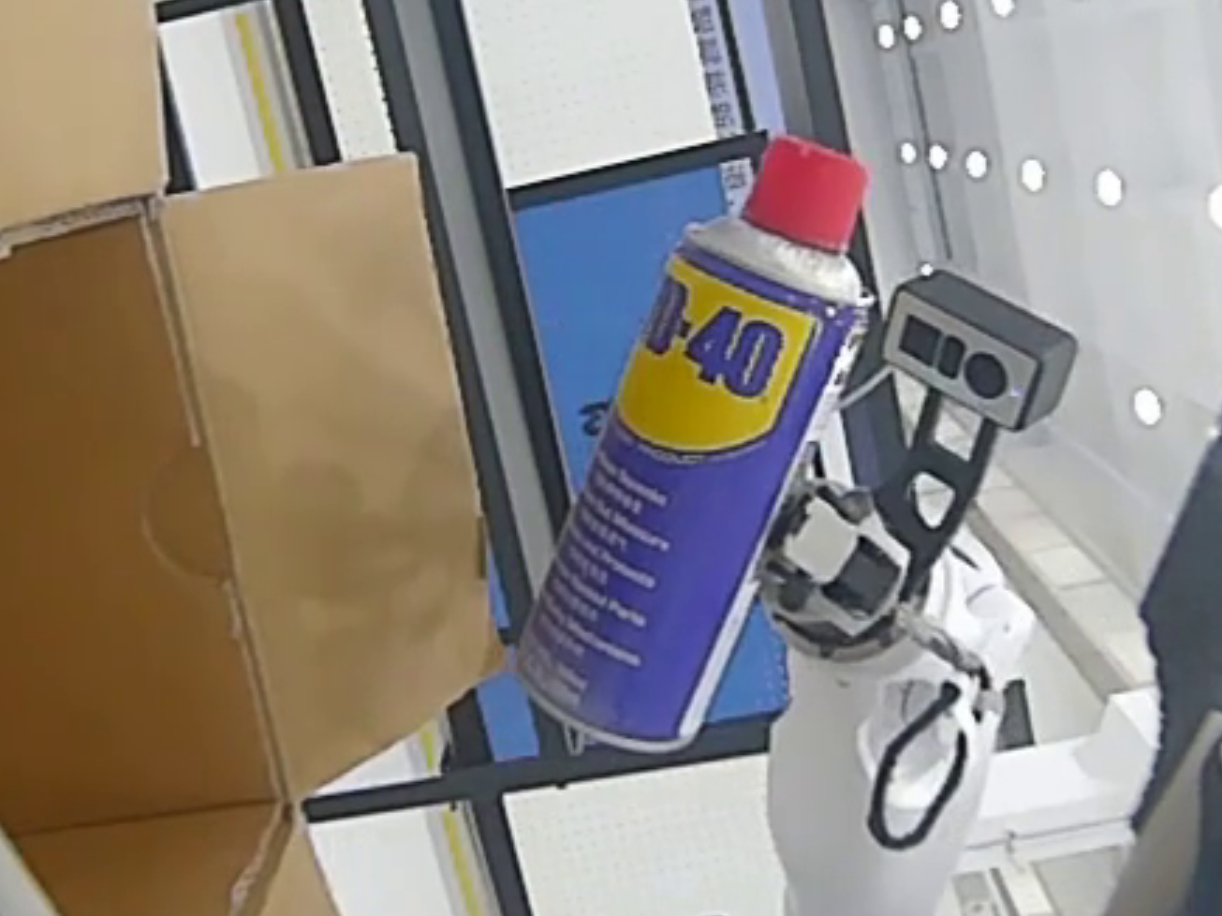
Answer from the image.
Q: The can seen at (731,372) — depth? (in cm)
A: Roughly 39.8 cm from the viewpoint.
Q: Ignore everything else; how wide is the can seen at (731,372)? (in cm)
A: It measures about 5.9 cm.
